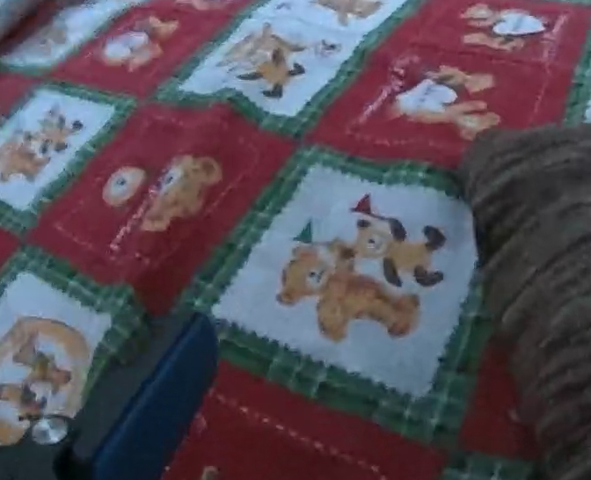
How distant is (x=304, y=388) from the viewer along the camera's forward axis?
14.7 centimetres

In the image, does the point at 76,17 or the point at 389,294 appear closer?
the point at 389,294

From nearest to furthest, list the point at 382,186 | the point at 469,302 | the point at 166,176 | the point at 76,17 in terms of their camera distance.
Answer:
the point at 469,302, the point at 382,186, the point at 166,176, the point at 76,17

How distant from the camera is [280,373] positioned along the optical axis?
0.498 ft

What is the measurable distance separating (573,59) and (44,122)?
0.900ft

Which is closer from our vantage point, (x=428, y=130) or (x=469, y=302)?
(x=469, y=302)

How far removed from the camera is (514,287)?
0.387 feet

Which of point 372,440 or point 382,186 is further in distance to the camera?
point 382,186

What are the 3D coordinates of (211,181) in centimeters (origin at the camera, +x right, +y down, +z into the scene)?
(-3.3, -2.2, 20.7)

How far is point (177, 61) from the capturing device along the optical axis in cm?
27.7

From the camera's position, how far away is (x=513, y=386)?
13.2cm

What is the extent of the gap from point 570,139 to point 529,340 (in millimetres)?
59

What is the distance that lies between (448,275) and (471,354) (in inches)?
1.11

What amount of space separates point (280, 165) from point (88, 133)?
108 mm

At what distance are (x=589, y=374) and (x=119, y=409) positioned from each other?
89mm

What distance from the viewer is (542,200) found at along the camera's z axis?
12.1 centimetres

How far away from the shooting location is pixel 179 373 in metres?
0.102

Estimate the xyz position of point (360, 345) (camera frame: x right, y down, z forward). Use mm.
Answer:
(18, 30, 151)

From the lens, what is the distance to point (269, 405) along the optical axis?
0.478ft

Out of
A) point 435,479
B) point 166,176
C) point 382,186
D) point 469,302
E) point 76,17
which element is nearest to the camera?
point 435,479

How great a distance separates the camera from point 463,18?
26.1 cm

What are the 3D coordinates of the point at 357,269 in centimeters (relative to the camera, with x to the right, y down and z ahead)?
(1.9, 0.9, 16.8)

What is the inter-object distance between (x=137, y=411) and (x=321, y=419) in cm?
6.6
